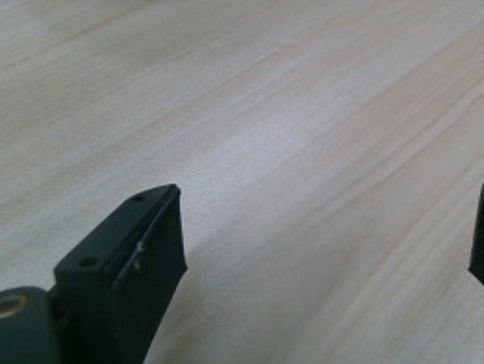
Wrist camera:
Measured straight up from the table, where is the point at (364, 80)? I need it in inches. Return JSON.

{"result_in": 0.0}

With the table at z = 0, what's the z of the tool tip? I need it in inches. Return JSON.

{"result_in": 1.0}

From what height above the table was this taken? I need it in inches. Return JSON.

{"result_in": 5.1}

